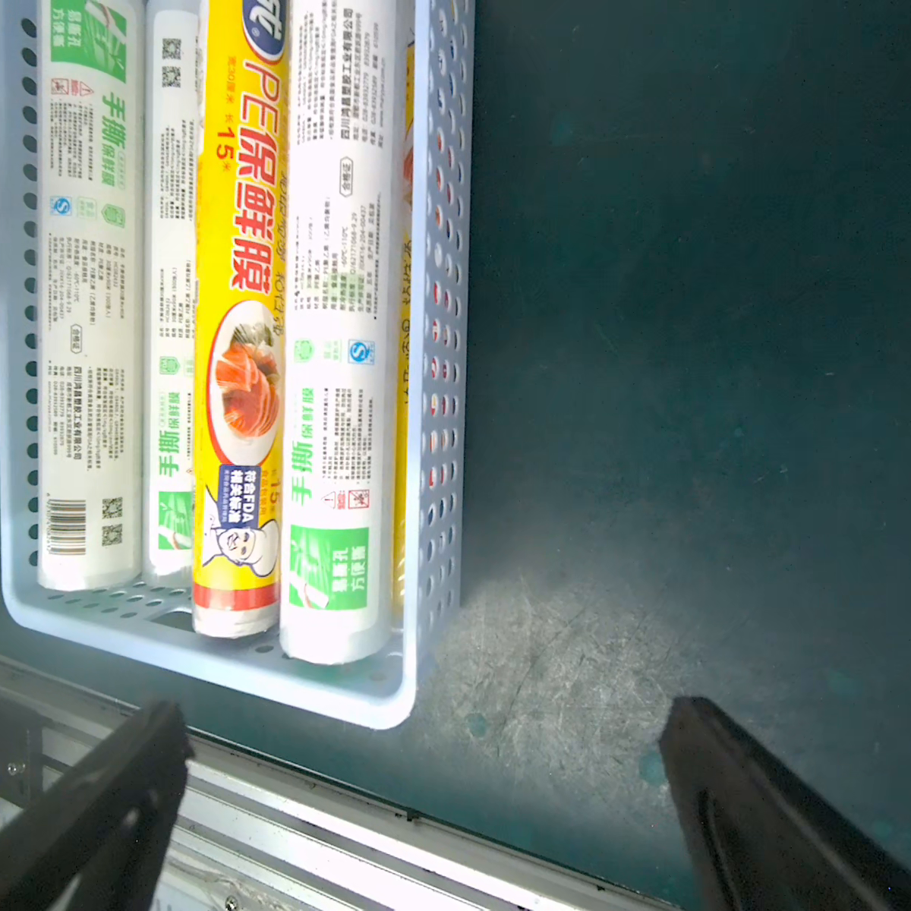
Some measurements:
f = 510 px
How far is the basket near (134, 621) displaced sideways from the gripper fingers in inches? Count right as positive. Answer: -5.6
would 2.1 in of forward travel leave the gripper short of the basket
Write 1 for yes and 0 for no. Answer: 1
